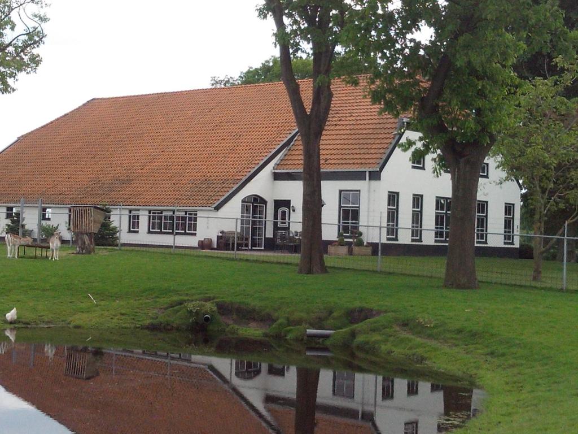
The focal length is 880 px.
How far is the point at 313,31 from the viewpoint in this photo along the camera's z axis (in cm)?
2286

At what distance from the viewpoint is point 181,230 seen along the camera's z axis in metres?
36.3

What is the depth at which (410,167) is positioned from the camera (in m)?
36.7

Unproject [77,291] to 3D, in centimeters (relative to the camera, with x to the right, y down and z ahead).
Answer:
(-535, 189, 2214)

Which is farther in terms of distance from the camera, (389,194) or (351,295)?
(389,194)

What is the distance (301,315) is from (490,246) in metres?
24.6

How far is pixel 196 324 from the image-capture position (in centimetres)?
2020

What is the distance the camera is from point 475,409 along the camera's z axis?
12898mm

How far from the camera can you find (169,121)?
43.9 meters

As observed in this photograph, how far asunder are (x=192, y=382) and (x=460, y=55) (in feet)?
31.8

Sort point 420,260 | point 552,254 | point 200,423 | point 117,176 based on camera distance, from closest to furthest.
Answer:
point 200,423 < point 420,260 < point 117,176 < point 552,254

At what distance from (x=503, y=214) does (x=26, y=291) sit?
27200mm

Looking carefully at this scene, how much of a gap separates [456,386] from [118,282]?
11.2 m

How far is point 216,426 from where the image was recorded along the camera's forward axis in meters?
11.7

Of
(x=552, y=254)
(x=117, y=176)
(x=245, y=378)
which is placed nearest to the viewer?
(x=245, y=378)

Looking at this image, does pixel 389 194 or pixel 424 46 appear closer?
pixel 424 46

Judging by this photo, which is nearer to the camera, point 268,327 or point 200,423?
point 200,423

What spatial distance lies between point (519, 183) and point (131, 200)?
62.2 feet

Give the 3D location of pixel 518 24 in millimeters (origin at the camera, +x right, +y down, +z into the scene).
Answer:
(5199, -4368, 19891)

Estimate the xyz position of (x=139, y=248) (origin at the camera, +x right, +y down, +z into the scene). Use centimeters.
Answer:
(-576, 121, 3388)

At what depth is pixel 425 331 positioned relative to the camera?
17734 mm

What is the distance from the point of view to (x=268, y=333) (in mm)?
19500

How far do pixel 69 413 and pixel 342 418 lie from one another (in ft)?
12.7
